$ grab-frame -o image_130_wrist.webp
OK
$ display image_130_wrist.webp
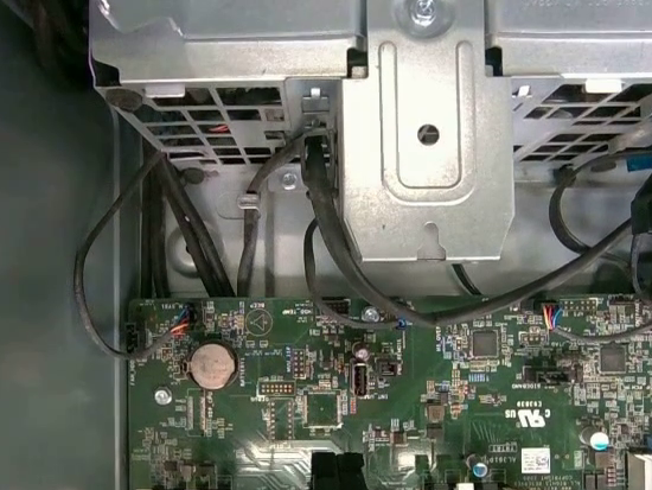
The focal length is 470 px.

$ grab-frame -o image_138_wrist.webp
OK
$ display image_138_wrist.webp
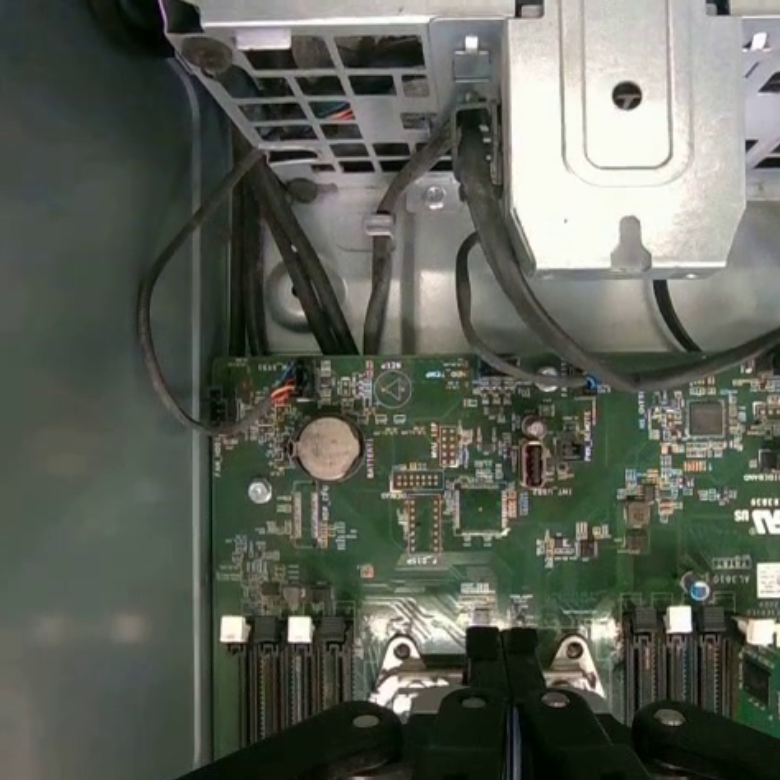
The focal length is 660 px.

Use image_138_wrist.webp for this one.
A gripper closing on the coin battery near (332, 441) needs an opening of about 2.2 centimetres.
